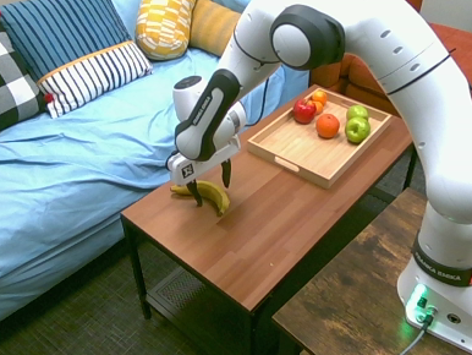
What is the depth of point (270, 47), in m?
0.853
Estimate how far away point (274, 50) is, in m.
0.860
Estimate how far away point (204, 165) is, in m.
1.211
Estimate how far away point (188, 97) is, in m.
1.080
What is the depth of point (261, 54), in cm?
86.7
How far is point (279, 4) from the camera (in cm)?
81.2
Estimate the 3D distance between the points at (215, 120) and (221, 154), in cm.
29.6
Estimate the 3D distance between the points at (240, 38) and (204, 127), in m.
0.203
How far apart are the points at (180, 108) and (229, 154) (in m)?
0.216
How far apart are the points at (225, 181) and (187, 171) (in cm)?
14.8
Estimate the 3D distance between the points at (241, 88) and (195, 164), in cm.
35.2
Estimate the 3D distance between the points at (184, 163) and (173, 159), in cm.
2.8
